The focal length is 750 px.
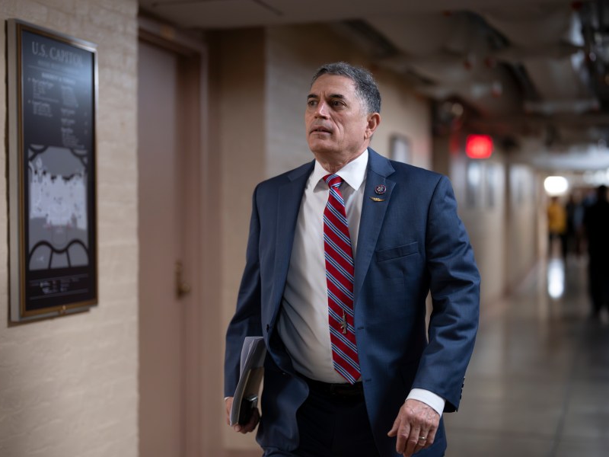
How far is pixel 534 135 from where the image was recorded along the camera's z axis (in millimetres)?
11260

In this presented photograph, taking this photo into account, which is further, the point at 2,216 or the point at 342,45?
the point at 342,45

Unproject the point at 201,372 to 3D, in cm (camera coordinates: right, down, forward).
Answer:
(-59, 83, 431)

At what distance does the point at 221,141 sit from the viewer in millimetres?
4459

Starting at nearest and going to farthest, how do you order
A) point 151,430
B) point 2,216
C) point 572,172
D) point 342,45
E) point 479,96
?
point 2,216 < point 151,430 < point 342,45 < point 479,96 < point 572,172

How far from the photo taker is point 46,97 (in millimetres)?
2764

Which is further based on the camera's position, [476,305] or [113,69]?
[113,69]

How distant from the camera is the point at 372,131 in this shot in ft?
7.07

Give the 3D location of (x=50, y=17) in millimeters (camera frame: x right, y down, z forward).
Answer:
(-954, -794, 2836)

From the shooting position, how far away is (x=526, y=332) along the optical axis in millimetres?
8966

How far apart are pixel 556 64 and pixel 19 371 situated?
556cm

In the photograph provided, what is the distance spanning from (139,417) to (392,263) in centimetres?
232

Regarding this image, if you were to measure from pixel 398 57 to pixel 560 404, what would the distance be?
2.92 meters

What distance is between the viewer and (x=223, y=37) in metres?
4.49

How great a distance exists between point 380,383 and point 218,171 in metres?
2.69

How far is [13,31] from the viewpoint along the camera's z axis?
2602mm

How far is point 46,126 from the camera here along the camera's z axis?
9.05 feet

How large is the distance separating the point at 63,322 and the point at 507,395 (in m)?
4.07

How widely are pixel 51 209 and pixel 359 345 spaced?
1.42m

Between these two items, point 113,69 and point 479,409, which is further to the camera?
point 479,409

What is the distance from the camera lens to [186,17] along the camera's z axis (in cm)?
382

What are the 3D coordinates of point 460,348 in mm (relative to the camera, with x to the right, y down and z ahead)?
(398, 305, 1917)

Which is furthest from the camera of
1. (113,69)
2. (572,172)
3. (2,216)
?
(572,172)
